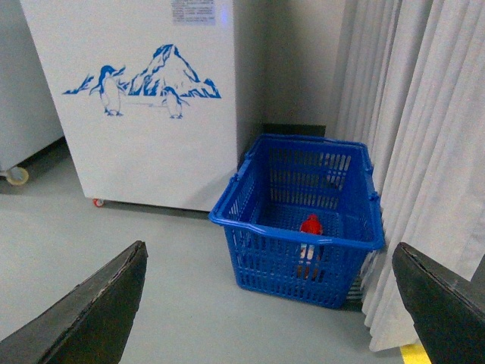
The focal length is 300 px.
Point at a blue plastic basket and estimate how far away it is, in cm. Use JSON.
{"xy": [227, 218], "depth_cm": 68.7}
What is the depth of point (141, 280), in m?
0.10
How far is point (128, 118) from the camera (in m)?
0.80
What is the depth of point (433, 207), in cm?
42.6
